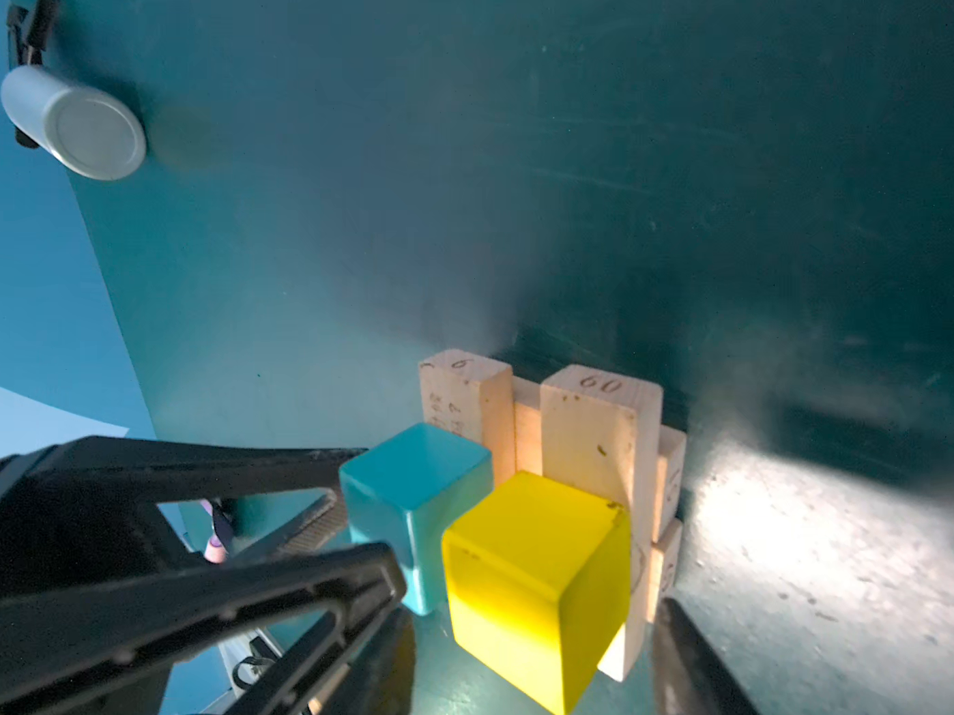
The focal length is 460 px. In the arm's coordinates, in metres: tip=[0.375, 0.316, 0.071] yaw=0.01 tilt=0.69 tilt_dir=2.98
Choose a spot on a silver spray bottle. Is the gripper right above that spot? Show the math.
Silver spray bottle: at (74, 123)
Where the gripper would land: (515, 629)
Gap right in the image ≈ -0.335 m
Gap up in the image ≈ 0.108 m
Image right, in the arm's axes = (cos(yaw), sin(yaw)) = (cos(0.01), sin(0.01)) = (1.000, 0.010)
Image up, in the arm's axes = (-sin(yaw), cos(yaw)) = (-0.010, 1.000)
Move = gap right × image right + gap up × image up = -0.335 × (1.000, 0.010) + 0.108 × (-0.010, 1.000) = (-0.336, 0.105) m
New position = tip + move = (0.375, 0.316) + (-0.336, 0.105) = (0.039, 0.421) m
Length of the move = √((-0.336)² + 0.105²) = 0.352 m
Lined up (within 0.02 m)? 0.352 ≥ 0.02, so no
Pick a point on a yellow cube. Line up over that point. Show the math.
Yellow cube: at (535, 573)
Where the gripper would land: (515, 629)
Gap right in the image ≈ 0.004 m
Gap up in the image ≈ 0.016 m
Image right, in the arm's axes = (cos(yaw), sin(yaw)) = (cos(0.01), sin(0.01)) = (1.000, 0.010)
Image up, in the arm's axes = (-sin(yaw), cos(yaw)) = (-0.010, 1.000)
Move = gap right × image right + gap up × image up = 0.004 × (1.000, 0.010) + 0.016 × (-0.010, 1.000) = (0.004, 0.016) m
New position = tip + move = (0.375, 0.316) + (0.004, 0.016) = (0.379, 0.332) m
Length of the move = √(0.004² + 0.016²) = 0.016 m
Lined up to begin with (within 0.02 m)? 0.016 < 0.02, so yes
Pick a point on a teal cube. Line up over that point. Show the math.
Teal cube: at (415, 488)
Where the gripper would land: (515, 629)
Gap right in the image ≈ -0.035 m
Gap up in the image ≈ 0.015 m
Image right, in the arm's axes = (cos(yaw), sin(yaw)) = (cos(0.01), sin(0.01)) = (1.000, 0.010)
Image up, in the arm's axes = (-sin(yaw), cos(yaw)) = (-0.010, 1.000)
Move = gap right × image right + gap up × image up = -0.035 × (1.000, 0.010) + 0.015 × (-0.010, 1.000) = (-0.035, 0.015) m
New position = tip + move = (0.375, 0.316) + (-0.035, 0.015) = (0.340, 0.331) m
Length of the move = √((-0.035)² + 0.015²) = 0.038 m
Lined up to begin with (within 0.02 m)? 0.038 ≥ 0.02, so no
